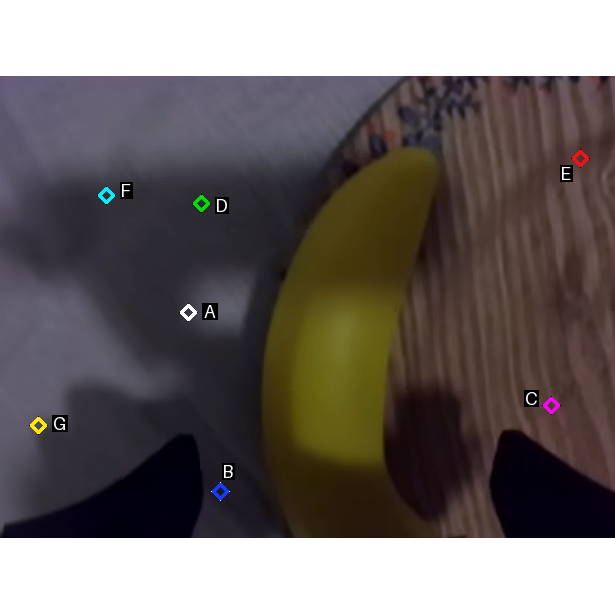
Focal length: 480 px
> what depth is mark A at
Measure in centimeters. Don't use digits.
seventeen centimetres
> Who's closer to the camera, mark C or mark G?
mark C
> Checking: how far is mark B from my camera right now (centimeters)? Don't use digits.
eighteen centimetres
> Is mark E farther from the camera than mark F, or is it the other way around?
mark F
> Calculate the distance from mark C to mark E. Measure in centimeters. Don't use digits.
nine centimetres
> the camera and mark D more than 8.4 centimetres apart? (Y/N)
Y
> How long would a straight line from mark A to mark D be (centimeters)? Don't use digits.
four centimetres
